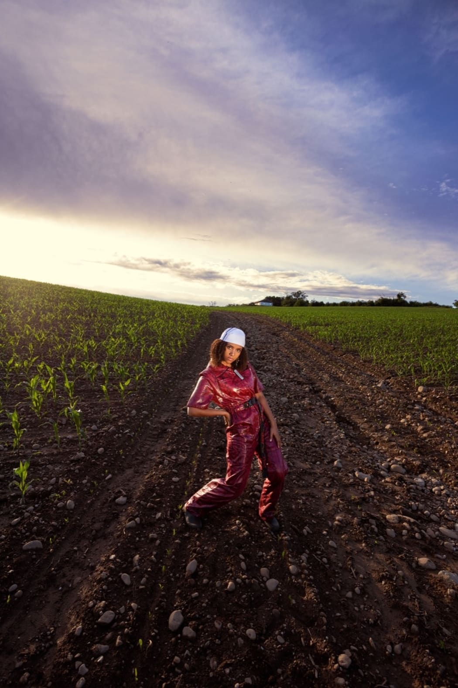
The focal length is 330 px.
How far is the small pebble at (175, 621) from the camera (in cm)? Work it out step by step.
Opposite edges: (176, 610), (176, 631)
True size ≈ 19.8 cm
Size in the image = 631 − 610 = 21 px
Distance from the camera = focal length × true size ÷ size in the image = 330 × 19.8 ÷ 21 = 311.1 cm
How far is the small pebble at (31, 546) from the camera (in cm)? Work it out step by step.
Opposite edges: (22, 547), (42, 544)
True size ≈ 23.9 cm
Size in the image = √((42 − 22)² + (547 − 544)²) = 20 px
Distance from the camera = focal length × true size ÷ size in the image = 330 × 23.9 ÷ 20 = 394.3 cm
